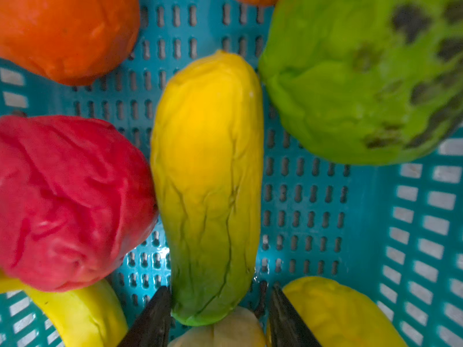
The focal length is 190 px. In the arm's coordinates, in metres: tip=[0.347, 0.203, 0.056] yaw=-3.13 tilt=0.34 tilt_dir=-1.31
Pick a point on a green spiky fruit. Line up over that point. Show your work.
Green spiky fruit: pixel (374, 70)
Where the gripper would land: (220, 294)
Offset right in the picture ≈ 0.042 m
Offset up in the picture ≈ 0.084 m
Picture right, in the arm's axes = (cos(yaw), sin(yaw)) = (cos(-3.13), sin(-3.13)) = (-1.000, -0.012)
Picture up, in the arm's axes = (-sin(yaw), cos(yaw)) = (0.012, -1.000)
Move = offset right · picture right + offset up · picture up = 0.042 · (-1.000, -0.012) + 0.084 · (0.012, -1.000) = (-0.041, -0.085) m
Target = tip + move = (0.347, 0.203) + (-0.041, -0.085) = (0.306, 0.118) m
Length of the move = √((-0.041)² + (-0.085)²) = 0.094 m
Lined up before moving (within 0.02 m)? 0.094 ≥ 0.02, so no
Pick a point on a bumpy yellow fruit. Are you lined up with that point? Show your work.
Bumpy yellow fruit: pixel (209, 125)
Where the gripper would land: (220, 294)
Offset right in the picture ≈ -0.002 m
Offset up in the picture ≈ 0.072 m
Picture right, in the arm's axes = (cos(yaw), sin(yaw)) = (cos(-3.13), sin(-3.13)) = (-1.000, -0.012)
Picture up, in the arm's axes = (-sin(yaw), cos(yaw)) = (0.012, -1.000)
Move = offset right · picture right + offset up · picture up = -0.002 · (-1.000, -0.012) + 0.072 · (0.012, -1.000) = (0.003, -0.072) m
Target = tip + move = (0.347, 0.203) + (0.003, -0.072) = (0.350, 0.131) m
Length of the move = √(0.003² + (-0.072)²) = 0.072 m
Lined up (within 0.02 m)? 0.072 ≥ 0.02, so no
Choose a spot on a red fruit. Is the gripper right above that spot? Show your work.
Red fruit: pixel (54, 200)
Where the gripper would land: (220, 294)
Offset right in the picture ≈ -0.053 m
Offset up in the picture ≈ 0.049 m
Picture right, in the arm's axes = (cos(yaw), sin(yaw)) = (cos(-3.13), sin(-3.13)) = (-1.000, -0.012)
Picture up, in the arm's axes = (-sin(yaw), cos(yaw)) = (0.012, -1.000)
Move = offset right · picture right + offset up · picture up = -0.053 · (-1.000, -0.012) + 0.049 · (0.012, -1.000) = (0.054, -0.048) m
Target = tip + move = (0.347, 0.203) + (0.054, -0.048) = (0.401, 0.155) m
Length of the move = √(0.054² + (-0.048)²) = 0.072 m
Lined up (within 0.02 m)? 0.072 ≥ 0.02, so no
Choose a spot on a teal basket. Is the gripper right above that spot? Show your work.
Teal basket: pixel (402, 230)
Where the gripper would land: (220, 294)
Offset right in the picture ≈ 0.092 m
Offset up in the picture ≈ 0.027 m
Picture right, in the arm's axes = (cos(yaw), sin(yaw)) = (cos(-3.13), sin(-3.13)) = (-1.000, -0.012)
Picture up, in the arm's axes = (-sin(yaw), cos(yaw)) = (0.012, -1.000)
Move = offset right · picture right + offset up · picture up = 0.092 · (-1.000, -0.012) + 0.027 · (0.012, -1.000) = (-0.092, -0.028) m
Target = tip + move = (0.347, 0.203) + (-0.092, -0.028) = (0.255, 0.175) m
Length of the move = √((-0.092)² + (-0.028)²) = 0.096 m
Lined up (within 0.02 m)? 0.096 ≥ 0.02, so no
